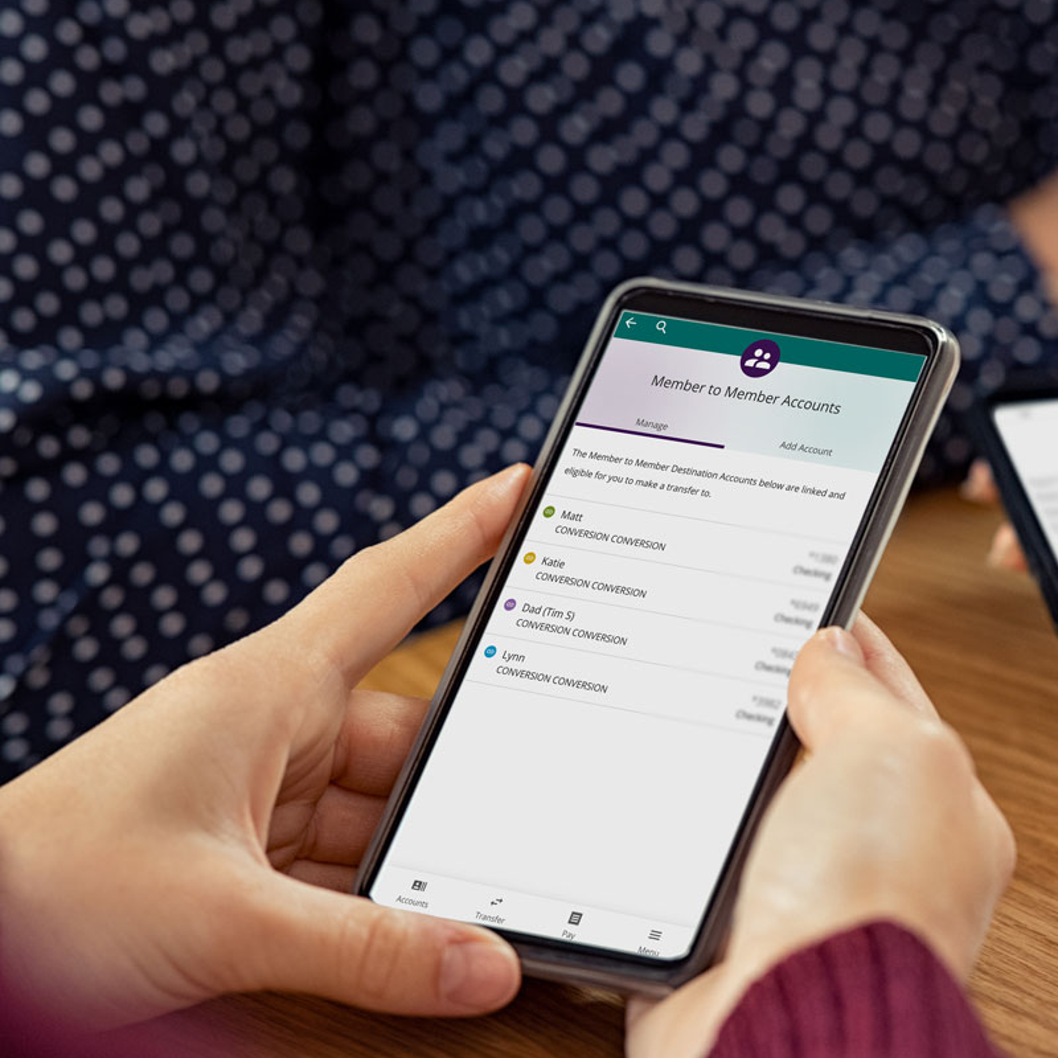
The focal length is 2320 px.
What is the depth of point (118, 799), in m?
0.424
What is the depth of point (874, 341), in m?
0.501
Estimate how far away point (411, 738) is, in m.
0.484
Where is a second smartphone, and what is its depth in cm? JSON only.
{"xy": [656, 624], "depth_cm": 47.2}
